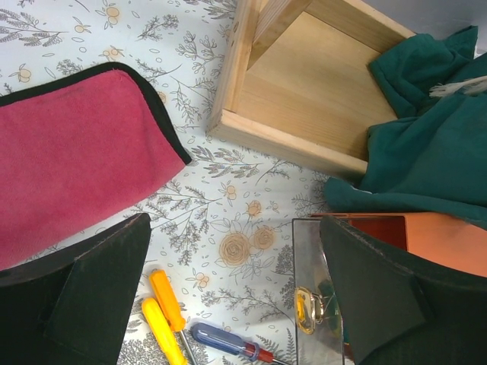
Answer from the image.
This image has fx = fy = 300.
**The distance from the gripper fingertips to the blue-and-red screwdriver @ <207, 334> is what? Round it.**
Around 23 cm

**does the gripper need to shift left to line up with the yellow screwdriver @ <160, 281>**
Yes

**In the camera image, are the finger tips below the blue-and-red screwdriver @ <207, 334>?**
No

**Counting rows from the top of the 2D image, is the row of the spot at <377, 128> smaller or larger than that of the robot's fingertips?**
Smaller

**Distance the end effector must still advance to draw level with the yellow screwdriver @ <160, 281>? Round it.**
Around 4 cm

